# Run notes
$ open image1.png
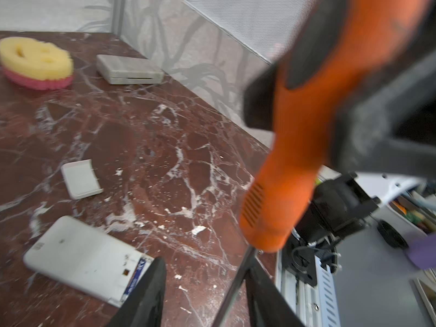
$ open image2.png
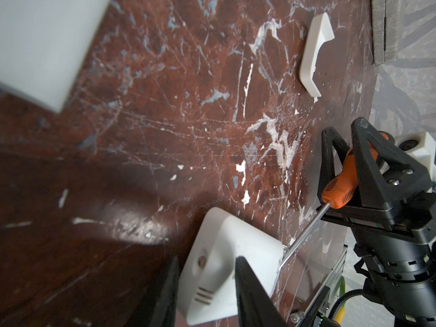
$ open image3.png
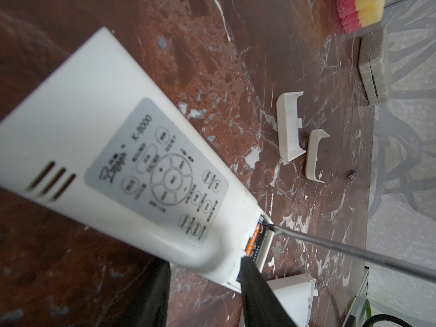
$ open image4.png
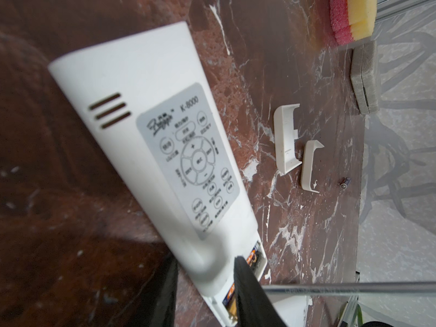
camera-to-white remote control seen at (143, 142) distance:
2.5 inches
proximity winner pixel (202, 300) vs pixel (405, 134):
Pixel (202, 300)
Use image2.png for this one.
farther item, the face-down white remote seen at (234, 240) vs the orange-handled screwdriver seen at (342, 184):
The orange-handled screwdriver
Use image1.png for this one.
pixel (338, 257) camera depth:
17.0 inches
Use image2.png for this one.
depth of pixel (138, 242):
3.1 inches
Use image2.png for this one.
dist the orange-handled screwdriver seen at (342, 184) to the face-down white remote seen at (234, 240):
6.6 inches
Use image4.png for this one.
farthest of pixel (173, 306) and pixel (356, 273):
Pixel (356, 273)
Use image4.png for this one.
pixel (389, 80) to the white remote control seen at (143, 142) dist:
29.2 inches
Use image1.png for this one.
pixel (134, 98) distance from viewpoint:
17.2 inches
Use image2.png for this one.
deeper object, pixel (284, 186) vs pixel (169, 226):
Pixel (284, 186)
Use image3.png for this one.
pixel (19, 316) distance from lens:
2.3 inches
